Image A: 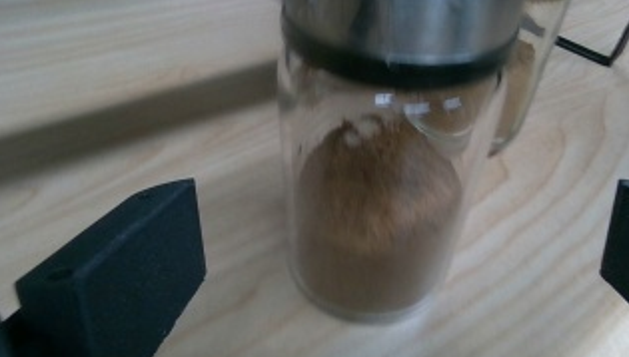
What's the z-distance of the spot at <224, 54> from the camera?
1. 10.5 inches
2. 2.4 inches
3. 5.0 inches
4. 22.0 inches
1.

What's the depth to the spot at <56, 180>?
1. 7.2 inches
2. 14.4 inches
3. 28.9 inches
1.

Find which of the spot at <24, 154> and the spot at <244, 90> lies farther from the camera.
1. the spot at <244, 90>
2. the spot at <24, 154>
1.

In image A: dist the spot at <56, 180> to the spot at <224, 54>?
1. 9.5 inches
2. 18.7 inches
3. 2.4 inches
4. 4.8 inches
4.

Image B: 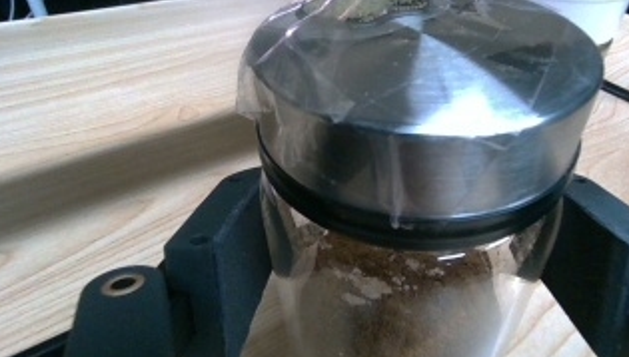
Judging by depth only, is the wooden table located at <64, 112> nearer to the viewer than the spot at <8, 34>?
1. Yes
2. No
1.

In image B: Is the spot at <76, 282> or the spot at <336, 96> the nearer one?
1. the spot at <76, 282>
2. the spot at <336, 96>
2.

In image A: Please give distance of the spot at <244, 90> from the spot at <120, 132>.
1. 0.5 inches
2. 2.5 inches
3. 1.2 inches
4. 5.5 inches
2.

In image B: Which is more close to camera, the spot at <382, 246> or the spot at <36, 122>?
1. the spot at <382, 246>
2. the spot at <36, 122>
1.

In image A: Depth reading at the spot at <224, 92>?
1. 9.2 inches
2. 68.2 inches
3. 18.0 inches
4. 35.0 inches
1.

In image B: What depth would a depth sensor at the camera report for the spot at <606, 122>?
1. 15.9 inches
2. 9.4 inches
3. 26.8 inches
2.

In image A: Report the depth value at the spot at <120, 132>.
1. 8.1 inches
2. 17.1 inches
1.

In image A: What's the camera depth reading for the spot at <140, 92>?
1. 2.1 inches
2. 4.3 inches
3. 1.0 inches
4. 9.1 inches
4.

